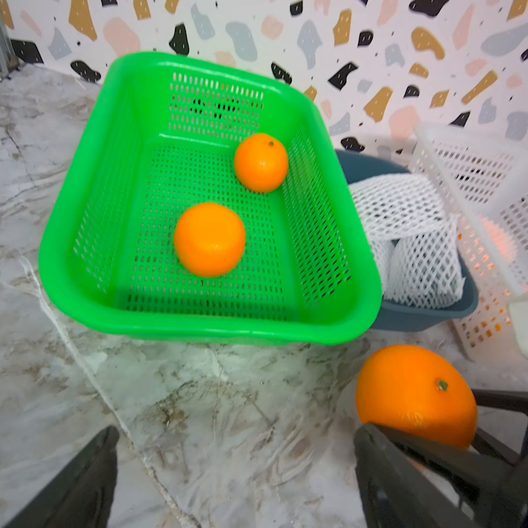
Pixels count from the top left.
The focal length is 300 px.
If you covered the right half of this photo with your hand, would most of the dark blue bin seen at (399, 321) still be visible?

No

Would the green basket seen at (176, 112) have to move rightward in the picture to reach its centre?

Yes

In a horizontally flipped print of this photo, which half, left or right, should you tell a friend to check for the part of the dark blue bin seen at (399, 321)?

Left

